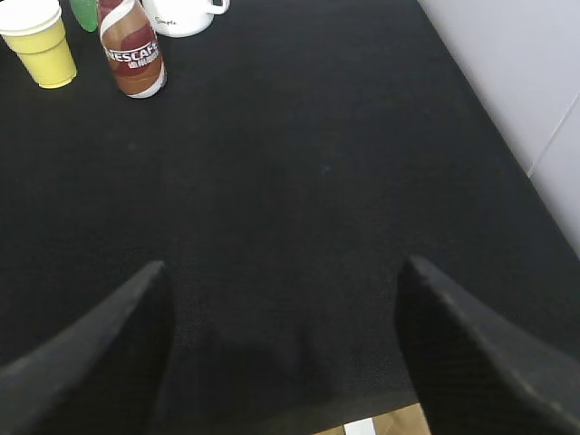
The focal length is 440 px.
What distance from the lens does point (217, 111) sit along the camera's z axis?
0.487 m

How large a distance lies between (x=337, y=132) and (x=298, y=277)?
0.168 meters

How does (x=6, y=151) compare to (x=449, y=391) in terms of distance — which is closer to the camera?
(x=449, y=391)

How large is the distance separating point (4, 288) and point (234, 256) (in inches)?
7.58

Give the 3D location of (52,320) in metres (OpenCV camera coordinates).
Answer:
(-0.191, 0.095, 0.357)

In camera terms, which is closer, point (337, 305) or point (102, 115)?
point (337, 305)

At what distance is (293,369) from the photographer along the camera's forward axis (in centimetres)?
32.7

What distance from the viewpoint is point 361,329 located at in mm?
342

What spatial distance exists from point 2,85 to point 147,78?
0.190 meters

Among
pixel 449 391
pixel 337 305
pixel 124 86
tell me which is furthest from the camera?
pixel 124 86

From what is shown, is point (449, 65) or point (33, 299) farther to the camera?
point (449, 65)

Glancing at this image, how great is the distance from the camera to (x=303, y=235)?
392mm

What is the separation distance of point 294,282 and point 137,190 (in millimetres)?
179

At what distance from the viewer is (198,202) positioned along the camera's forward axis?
41.7 cm

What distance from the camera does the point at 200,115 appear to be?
48.4 cm

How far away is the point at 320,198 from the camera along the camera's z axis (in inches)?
16.29

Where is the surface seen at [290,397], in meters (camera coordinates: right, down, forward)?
(-0.001, 0.139, 0.316)

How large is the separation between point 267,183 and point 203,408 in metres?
0.201

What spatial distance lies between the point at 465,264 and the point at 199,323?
22.1cm

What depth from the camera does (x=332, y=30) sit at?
1.838 ft

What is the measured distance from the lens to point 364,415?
1.010 feet

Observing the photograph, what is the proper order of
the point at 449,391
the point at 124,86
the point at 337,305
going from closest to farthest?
the point at 449,391 < the point at 337,305 < the point at 124,86

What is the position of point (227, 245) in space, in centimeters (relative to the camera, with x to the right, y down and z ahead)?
(-5.6, 3.9, 38.9)
